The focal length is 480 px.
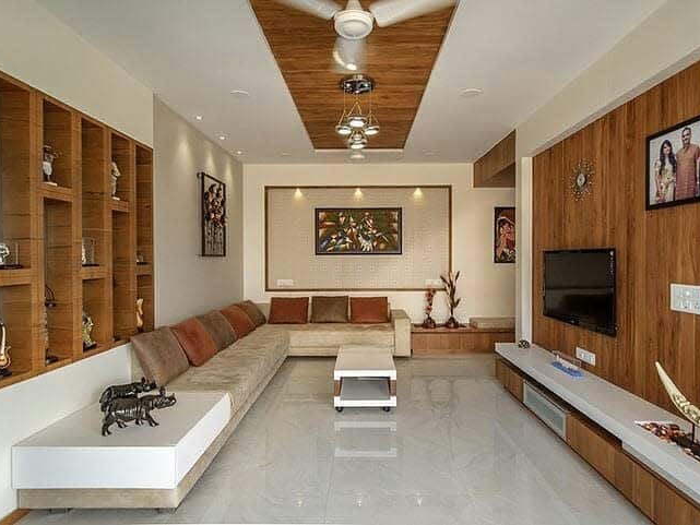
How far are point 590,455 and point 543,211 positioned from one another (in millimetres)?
2569

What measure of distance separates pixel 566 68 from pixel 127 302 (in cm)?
405

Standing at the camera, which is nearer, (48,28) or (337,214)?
(48,28)

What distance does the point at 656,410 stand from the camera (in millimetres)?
2976

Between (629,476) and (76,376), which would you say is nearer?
(629,476)

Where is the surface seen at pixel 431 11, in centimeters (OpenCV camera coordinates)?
(49, -149, 282)

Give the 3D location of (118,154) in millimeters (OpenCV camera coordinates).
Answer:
(-1938, -906, 4033)

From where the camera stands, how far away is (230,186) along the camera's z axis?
23.3 feet

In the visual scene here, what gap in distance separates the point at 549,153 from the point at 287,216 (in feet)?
14.1

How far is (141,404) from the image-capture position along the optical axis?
2934 mm

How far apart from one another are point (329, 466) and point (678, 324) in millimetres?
2431

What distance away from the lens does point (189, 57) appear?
11.7ft

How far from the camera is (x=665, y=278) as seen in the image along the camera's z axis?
117 inches

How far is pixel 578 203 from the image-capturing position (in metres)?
4.15

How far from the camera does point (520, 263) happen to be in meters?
5.31

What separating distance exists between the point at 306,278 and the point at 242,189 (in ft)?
5.88

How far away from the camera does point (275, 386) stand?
5428 millimetres

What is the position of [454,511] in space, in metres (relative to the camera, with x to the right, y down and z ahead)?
(0.60, 1.42, 2.69)

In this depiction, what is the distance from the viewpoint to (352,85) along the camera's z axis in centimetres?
404

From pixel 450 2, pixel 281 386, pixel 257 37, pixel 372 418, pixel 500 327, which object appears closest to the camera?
pixel 450 2

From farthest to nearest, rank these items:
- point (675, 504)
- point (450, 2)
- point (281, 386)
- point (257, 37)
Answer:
point (281, 386), point (257, 37), point (450, 2), point (675, 504)

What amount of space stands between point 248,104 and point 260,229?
3393 millimetres

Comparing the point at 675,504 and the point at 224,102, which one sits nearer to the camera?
the point at 675,504
